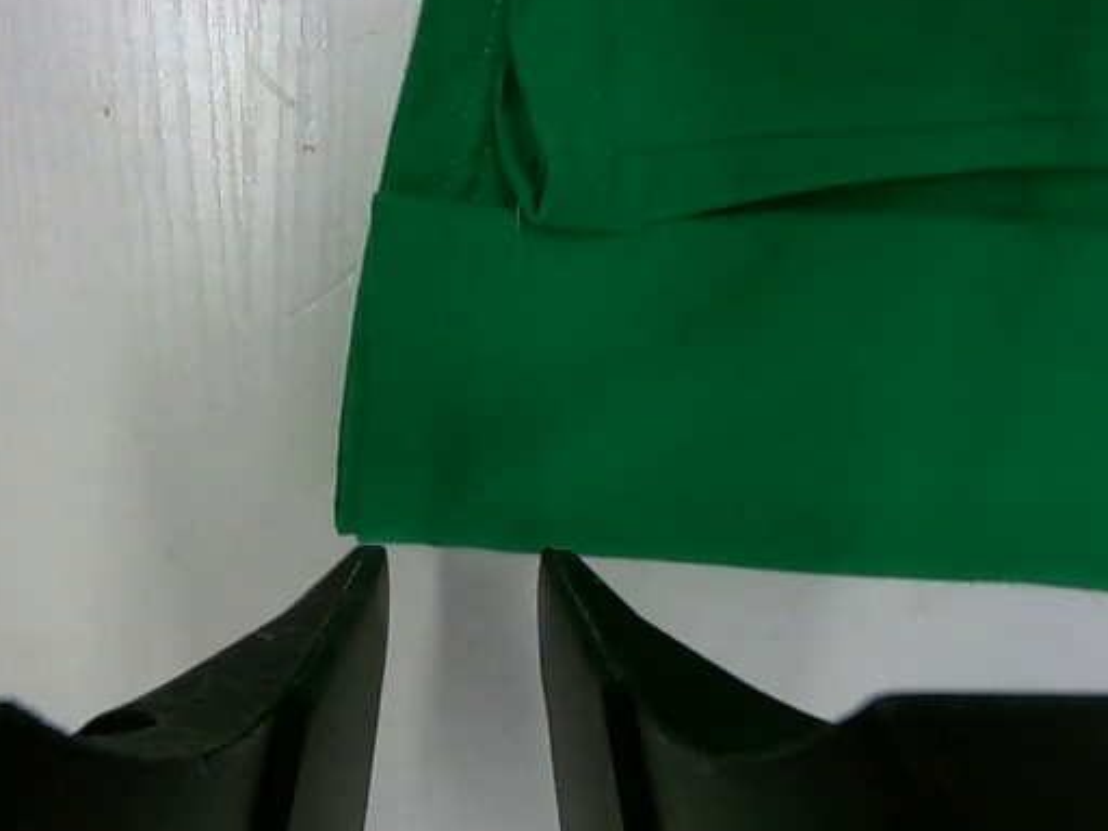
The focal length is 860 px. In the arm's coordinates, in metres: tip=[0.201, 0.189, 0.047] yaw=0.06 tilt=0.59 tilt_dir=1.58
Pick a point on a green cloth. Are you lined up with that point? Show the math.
Green cloth: at (762, 254)
Going straight down, the gripper lands at: (456, 489)
Gap right in the picture ≈ 0.064 m
Gap up in the picture ≈ 0.050 m
Picture right, in the arm's axes = (cos(yaw), sin(yaw)) = (cos(0.06), sin(0.06)) = (0.998, 0.060)
Picture up, in the arm's axes = (-sin(yaw), cos(yaw)) = (-0.060, 0.998)
Move = gap right * picture right + gap up * picture up = 0.064 * (0.998, 0.060) + 0.050 * (-0.060, 0.998) = (0.061, 0.054) m
New position = tip + move = (0.201, 0.189) + (0.061, 0.054) = (0.262, 0.243) m
Length of the move = sqrt(0.061^2 + 0.054^2) = 0.081 m
Lined up (within 0.02 m)? 0.081 >= 0.02, so no
